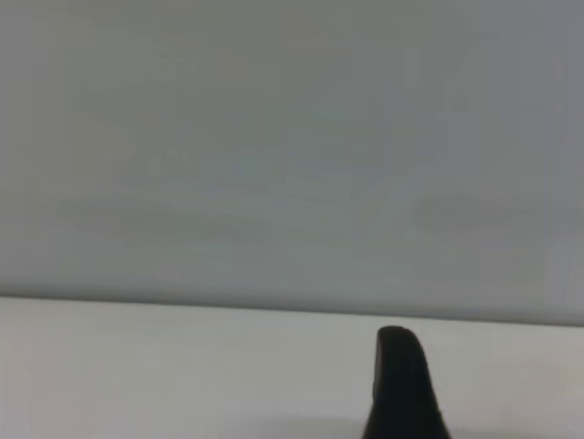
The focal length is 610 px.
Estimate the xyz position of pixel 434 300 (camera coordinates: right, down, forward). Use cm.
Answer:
(12.0, 6.8, 51.6)

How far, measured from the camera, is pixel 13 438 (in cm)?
38.9

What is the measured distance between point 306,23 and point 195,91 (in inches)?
3.18

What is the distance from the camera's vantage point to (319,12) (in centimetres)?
35.9

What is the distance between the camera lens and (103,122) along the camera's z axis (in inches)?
15.86

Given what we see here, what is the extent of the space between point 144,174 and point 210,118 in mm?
66

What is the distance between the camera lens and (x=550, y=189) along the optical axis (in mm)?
443

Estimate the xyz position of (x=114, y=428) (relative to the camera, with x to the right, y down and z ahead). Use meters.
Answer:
(-0.117, 0.138, 0.407)

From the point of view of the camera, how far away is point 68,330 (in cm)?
44.2

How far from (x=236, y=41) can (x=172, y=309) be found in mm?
211

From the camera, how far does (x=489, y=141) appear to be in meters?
0.417

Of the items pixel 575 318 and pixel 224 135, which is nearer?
pixel 224 135

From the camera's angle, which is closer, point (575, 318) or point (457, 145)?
point (457, 145)

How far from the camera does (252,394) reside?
1.452 ft

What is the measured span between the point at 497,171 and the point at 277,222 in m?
0.159

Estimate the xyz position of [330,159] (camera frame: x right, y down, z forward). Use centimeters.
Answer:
(2.6, -4.1, 42.2)

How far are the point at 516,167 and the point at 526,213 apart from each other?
4.5cm

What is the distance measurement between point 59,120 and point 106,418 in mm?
198

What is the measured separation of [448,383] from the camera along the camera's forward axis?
476 mm

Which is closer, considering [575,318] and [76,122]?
[76,122]

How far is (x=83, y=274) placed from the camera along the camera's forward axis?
482mm
